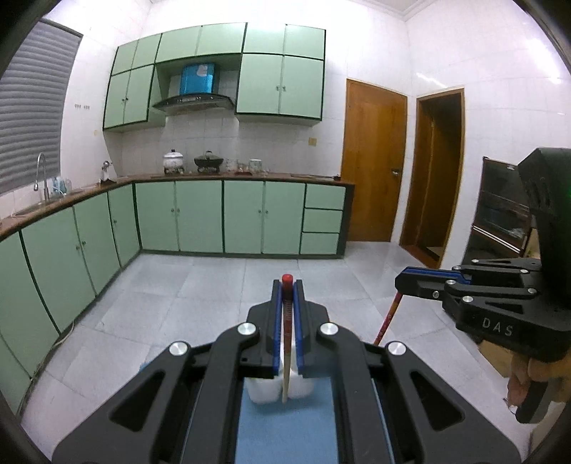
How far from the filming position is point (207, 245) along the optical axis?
6.708 feet

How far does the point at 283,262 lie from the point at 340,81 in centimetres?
218.0

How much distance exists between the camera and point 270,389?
33.6 cm

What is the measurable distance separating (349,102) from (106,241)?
9.424 feet

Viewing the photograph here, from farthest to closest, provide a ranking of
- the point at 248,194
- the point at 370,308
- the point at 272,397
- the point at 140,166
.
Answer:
the point at 140,166 → the point at 248,194 → the point at 370,308 → the point at 272,397

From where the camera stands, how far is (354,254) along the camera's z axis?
2.379m

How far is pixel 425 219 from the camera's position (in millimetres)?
2618

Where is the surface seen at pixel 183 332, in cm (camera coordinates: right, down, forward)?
(-61.5, 59.1, 111.1)

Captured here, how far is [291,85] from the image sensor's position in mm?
1682

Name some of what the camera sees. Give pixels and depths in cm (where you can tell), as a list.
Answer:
- range hood (195,102): 164.3 cm
- white holder (266,391): 33.5 cm
- wooden door (373,164): 249.2 cm
- blue mat (286,428)
- red-tipped chopstick (287,332)

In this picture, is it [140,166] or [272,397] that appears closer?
[272,397]

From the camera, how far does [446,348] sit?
39.66 inches

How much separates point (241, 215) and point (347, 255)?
122.1 centimetres

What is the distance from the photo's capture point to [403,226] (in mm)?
2700

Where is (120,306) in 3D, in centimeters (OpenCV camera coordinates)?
(-120.2, 52.4, 118.0)

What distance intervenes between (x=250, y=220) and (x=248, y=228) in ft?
0.260

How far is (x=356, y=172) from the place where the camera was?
8.215 feet

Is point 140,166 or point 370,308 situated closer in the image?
point 370,308
